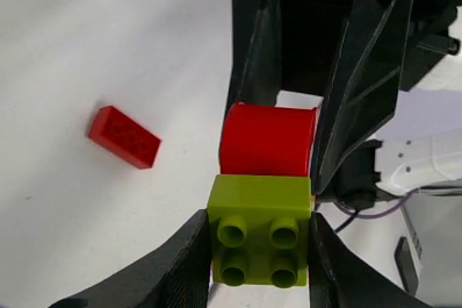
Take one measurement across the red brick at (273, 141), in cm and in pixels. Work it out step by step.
True span: about 3.1 cm
Edge pixels: (221, 138), (312, 144)
Apparent span = sqrt((312 - 221)^2 + (144 - 138)^2) = 91 px
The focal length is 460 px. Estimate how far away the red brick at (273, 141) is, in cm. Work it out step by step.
Depth = focal length * true span / apparent span = 460 * 3.1 / 91 = 15.7 cm
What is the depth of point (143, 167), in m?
0.436
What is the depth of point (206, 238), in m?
0.130
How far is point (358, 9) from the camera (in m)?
0.179
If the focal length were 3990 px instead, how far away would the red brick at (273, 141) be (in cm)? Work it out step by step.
Depth = focal length * true span / apparent span = 3990 * 3.1 / 91 = 135.9 cm
